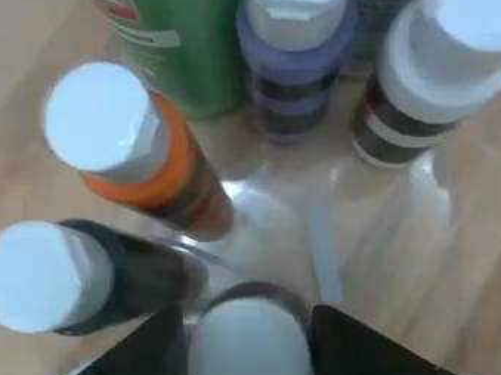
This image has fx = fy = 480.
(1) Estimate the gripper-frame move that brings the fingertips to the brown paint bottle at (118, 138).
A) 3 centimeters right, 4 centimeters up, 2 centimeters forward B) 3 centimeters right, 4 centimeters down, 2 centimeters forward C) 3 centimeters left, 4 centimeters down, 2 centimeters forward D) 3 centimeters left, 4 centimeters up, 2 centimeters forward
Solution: D)
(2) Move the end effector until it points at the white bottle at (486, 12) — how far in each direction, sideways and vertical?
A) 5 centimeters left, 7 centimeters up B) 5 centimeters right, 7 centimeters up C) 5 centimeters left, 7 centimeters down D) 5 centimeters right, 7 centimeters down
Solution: B)
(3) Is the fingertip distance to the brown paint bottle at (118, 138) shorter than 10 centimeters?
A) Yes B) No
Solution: A)
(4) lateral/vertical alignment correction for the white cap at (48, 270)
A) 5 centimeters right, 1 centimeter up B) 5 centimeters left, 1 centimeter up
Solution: B)
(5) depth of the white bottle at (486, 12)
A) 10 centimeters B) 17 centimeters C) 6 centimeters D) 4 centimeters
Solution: A)
